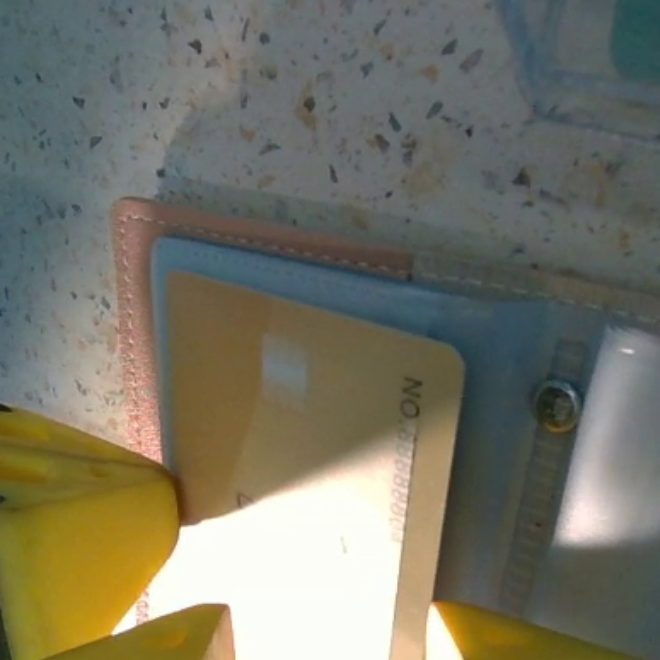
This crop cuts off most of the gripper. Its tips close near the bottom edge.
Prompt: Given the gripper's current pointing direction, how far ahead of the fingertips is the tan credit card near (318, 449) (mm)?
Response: 17 millimeters

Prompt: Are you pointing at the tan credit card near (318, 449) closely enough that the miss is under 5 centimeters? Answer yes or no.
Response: Yes

